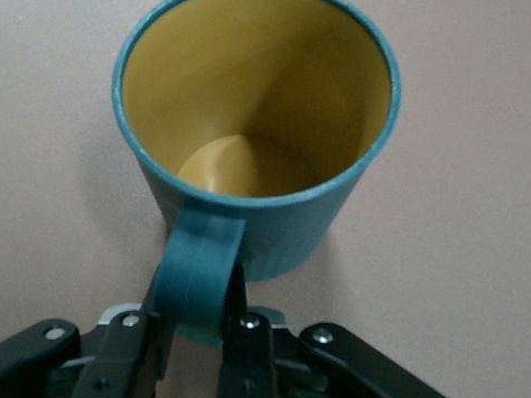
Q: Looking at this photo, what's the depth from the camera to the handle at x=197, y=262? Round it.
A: about 11 cm
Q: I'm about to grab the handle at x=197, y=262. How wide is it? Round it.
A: about 2 cm
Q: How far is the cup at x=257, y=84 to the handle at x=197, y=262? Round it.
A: about 9 cm
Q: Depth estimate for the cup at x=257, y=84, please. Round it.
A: about 18 cm
